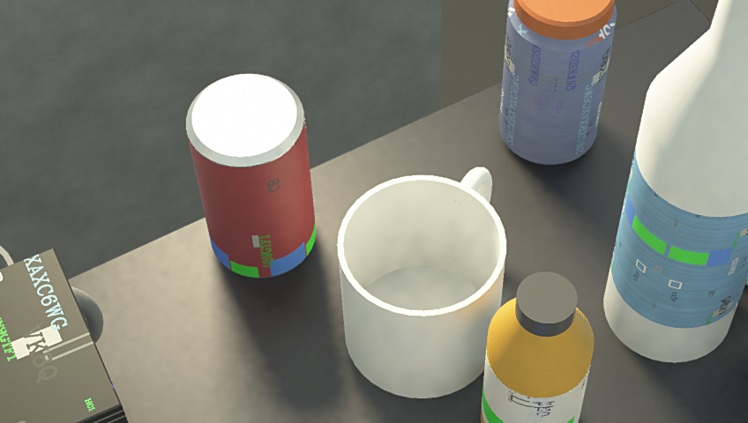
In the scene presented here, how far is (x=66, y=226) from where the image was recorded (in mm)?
1397

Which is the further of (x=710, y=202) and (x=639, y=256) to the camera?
(x=639, y=256)

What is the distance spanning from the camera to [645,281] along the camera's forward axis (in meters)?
0.769

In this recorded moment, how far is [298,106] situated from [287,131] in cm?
2.0

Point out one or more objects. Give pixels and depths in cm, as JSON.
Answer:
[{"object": "bottle", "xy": [537, 355], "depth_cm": 70.3}]

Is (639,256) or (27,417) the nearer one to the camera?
(27,417)

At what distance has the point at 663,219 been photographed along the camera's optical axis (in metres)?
0.718

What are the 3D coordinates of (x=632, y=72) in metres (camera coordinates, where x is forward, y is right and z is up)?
(0.949, 0.175, 0.094)

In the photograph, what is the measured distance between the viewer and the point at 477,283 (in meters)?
0.843

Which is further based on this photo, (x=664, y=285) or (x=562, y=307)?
(x=664, y=285)

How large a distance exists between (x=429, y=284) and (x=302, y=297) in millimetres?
77

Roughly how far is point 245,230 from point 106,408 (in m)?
0.194

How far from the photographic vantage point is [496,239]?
2.549ft

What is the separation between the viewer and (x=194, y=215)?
1.491 m

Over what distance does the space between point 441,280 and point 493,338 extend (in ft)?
0.444

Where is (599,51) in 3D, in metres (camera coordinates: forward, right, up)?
(0.821, 0.132, 0.094)

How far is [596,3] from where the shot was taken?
0.804 meters

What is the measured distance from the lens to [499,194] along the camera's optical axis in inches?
35.21
